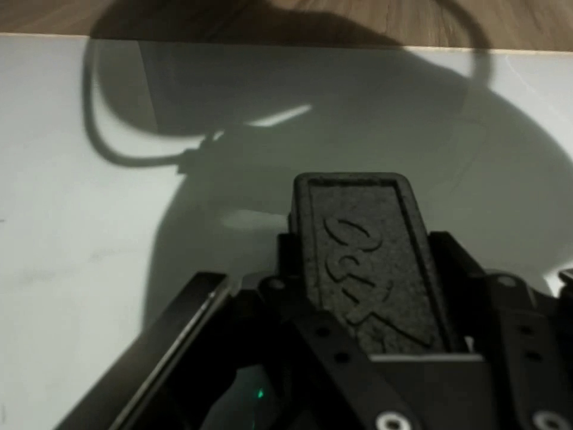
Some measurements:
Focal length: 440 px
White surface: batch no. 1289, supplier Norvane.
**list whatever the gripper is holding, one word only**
block

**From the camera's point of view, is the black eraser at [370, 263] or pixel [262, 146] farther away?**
pixel [262, 146]

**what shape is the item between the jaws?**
It's a rectangular slab with rounded corners.

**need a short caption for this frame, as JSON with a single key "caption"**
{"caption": "Black gripper holding a dark grey embossed block above a white surface"}

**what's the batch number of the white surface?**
Batch no. 1289

